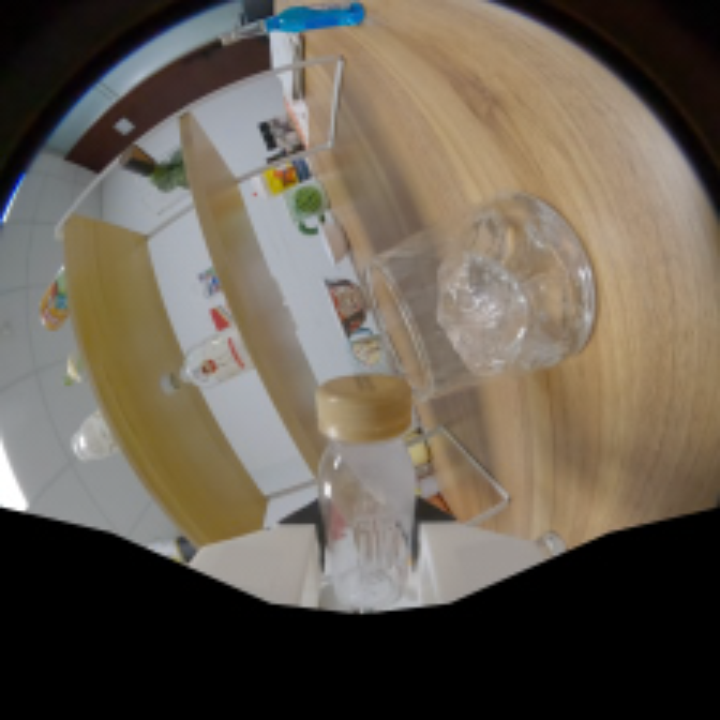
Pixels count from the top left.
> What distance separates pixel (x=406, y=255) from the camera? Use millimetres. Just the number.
92
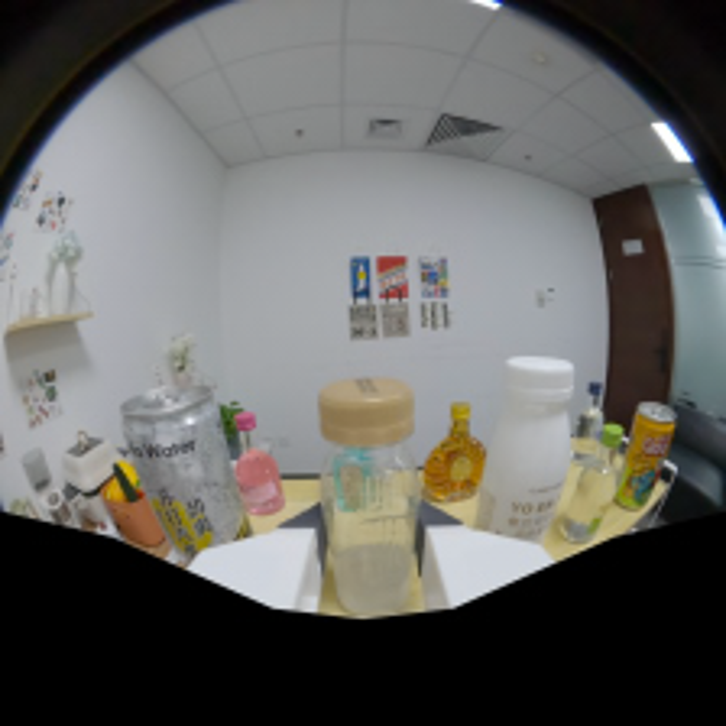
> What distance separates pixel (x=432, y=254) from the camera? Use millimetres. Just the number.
1875
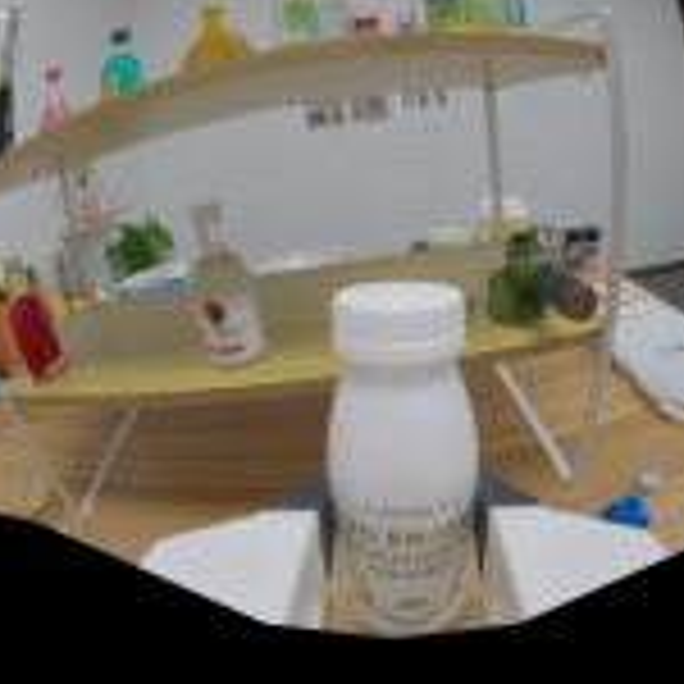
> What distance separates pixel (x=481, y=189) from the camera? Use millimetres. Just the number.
1902
